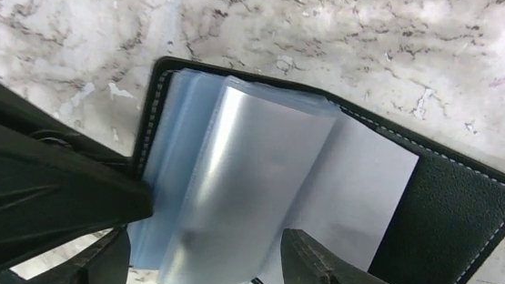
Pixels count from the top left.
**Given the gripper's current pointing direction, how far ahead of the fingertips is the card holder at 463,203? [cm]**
1.0

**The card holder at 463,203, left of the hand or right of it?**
right

